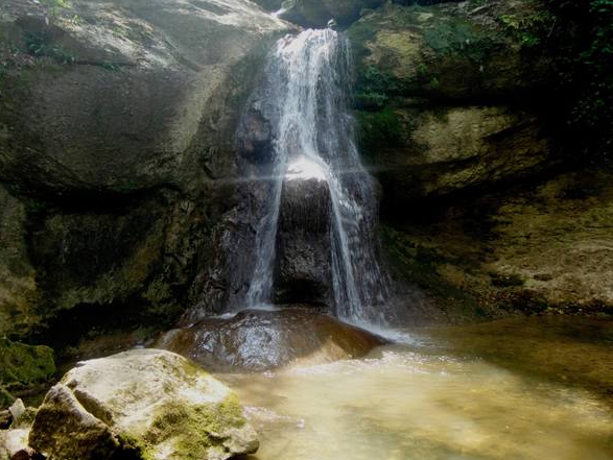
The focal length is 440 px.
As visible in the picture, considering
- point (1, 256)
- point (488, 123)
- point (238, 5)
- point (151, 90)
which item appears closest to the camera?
point (1, 256)

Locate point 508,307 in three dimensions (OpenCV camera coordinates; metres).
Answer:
(4.10, 1.57, 9.06)

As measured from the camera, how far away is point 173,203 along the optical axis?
8.01 metres

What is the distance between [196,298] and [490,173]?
6.98 metres

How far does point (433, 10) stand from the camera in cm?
1071

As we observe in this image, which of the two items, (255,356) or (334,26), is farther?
(334,26)

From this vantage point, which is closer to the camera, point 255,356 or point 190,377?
point 190,377

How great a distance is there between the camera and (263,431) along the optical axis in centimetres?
350

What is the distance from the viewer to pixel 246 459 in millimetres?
3073

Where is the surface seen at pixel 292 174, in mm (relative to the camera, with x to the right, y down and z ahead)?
(-260, -1046, 8336)

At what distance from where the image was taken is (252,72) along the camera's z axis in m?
10.3

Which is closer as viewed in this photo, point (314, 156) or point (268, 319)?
point (268, 319)

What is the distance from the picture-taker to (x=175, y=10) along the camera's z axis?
10.3 m

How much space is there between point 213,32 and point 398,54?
4.31m

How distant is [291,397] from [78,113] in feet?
19.8

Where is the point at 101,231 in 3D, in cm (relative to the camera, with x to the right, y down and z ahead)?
(-343, 2, 729)

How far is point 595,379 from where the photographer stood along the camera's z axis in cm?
469

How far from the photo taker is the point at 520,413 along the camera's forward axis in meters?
3.78

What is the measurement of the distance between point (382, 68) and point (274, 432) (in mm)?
8791

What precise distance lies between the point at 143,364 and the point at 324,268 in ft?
14.7

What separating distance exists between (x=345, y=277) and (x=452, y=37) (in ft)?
19.5

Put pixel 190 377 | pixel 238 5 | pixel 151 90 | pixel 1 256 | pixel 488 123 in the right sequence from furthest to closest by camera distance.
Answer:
pixel 238 5
pixel 488 123
pixel 151 90
pixel 1 256
pixel 190 377

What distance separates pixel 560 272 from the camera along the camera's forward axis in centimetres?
933
